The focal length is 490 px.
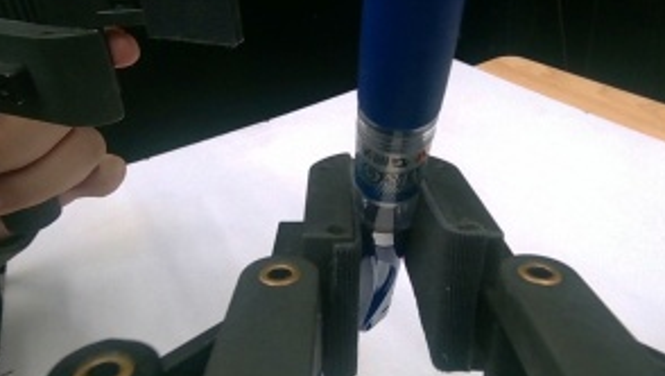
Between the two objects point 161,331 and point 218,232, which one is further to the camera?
point 218,232

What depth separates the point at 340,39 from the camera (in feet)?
4.040

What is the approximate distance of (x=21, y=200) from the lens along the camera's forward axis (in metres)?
0.197

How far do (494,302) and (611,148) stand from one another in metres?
0.398

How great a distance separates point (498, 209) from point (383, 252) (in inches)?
11.17

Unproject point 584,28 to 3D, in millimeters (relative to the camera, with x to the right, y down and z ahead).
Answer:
(709, -449, 1366)

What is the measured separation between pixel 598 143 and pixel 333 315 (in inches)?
16.30

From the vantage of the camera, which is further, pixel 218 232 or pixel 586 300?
pixel 218 232

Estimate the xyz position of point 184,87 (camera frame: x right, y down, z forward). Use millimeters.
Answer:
(-331, -225, 1084)

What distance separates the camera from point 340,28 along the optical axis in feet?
3.994

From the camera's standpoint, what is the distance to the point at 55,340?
0.292 meters

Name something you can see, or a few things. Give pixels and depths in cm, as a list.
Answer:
- pen (417, 5): 5.9 cm

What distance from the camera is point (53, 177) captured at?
0.199 meters

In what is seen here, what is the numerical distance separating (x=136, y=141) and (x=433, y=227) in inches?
43.49

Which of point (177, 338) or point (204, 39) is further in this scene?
point (177, 338)

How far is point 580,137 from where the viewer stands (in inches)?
16.91

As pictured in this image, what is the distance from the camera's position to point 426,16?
6.0 cm

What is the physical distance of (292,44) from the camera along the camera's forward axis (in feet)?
3.852
